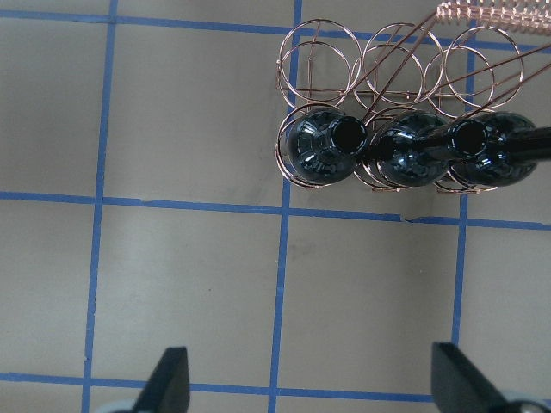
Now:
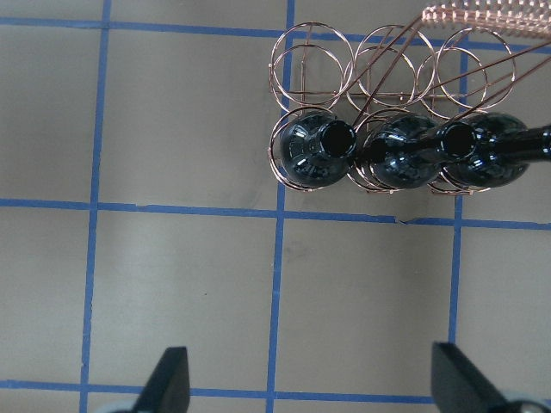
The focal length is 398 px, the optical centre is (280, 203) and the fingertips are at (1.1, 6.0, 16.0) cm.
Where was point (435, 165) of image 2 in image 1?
[443, 163]
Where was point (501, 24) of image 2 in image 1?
[516, 21]
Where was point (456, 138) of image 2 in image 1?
[467, 135]
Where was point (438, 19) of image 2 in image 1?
[453, 15]
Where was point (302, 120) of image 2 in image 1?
[310, 117]
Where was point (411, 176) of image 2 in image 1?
[419, 174]
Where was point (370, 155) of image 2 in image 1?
[378, 153]
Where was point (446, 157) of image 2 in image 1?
[456, 154]
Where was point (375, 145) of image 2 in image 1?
[383, 143]
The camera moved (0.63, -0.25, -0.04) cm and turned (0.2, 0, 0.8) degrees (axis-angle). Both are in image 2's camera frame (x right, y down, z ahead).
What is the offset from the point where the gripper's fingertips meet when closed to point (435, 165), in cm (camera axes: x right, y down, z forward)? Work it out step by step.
Same point in image 1: (443, 163)
Lens distortion: small
Corrected for the turn = (443, 163) rotated by (-0.2, 0, -0.8) degrees = (442, 162)
Disparity in x = 442 - 435 = 7 px, too small to triangulate
Estimated depth ≈ 34.7 cm
Right of the camera = (x - centre x) · depth / focal length = (435 - 280) · 34.7 / 398 = 13.5 cm
Down from the camera = (y - centre y) · depth / focal length = (165 - 203) · 34.7 / 398 = -3.3 cm
From the fingertips = (right, down, depth) - fingertips = (13.5, -3.3, 34.7) - (1.1, 6.0, 16.0) = (12.4, -9.3, 18.7) cm
Is that point where the fingertips would close? no
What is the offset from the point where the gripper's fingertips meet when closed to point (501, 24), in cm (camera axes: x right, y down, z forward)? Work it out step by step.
Same point in image 1: (516, 21)
Lens distortion: small
Corrected for the turn = (516, 21) rotated by (-0.2, 0, -0.8) degrees = (513, 19)
Disparity in x = 513 - 501 = 12 px
Pixels from centre = 513 - 280 = 233 px
Depth = (focal length · move right - pixels from centre · move ahead) / disparity = (398 · 0.63 - 233 · (-0.04)) / 12 = (250.74 - (-9.32)) / 12 = 260.06 / 12 = 21.7 cm
Right of the camera = (x - centre x) · depth / focal length = (501 - 280) · 21.7 / 398 = 12.0 cm
Down from the camera = (y - centre y) · depth / focal length = (24 - 203) · 21.7 / 398 = -9.8 cm
From the fingertips = (right, down, depth) - fingertips = (12.0, -9.8, 21.7) - (1.1, 6.0, 16.0) = (10.9, -15.8, 5.7) cm
Is that point where the fingertips would close? no
